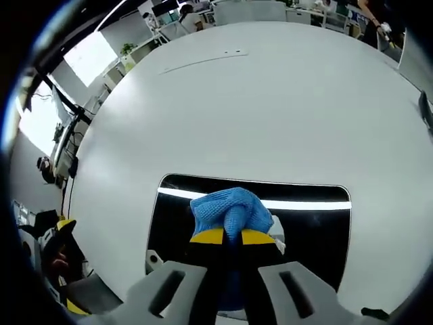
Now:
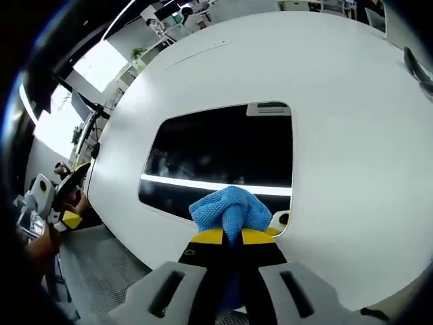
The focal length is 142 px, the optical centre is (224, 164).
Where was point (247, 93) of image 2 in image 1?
[301, 158]
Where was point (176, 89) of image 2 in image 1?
[181, 113]
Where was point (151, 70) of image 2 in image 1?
[143, 71]
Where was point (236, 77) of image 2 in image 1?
[279, 120]
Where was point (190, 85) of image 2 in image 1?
[204, 113]
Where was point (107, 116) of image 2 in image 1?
[88, 121]
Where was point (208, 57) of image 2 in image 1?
[223, 69]
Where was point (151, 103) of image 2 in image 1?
[143, 126]
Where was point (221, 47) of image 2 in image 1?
[239, 58]
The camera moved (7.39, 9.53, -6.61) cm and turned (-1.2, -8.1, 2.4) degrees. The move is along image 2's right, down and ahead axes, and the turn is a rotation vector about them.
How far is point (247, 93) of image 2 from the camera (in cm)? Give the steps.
In image 1: (301, 158)
Lens distortion: too large to triangulate
Depth ≈ 20.1 cm
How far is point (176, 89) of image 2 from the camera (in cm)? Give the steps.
In image 1: (181, 113)
Lens distortion: too large to triangulate
Depth ≈ 30.9 cm
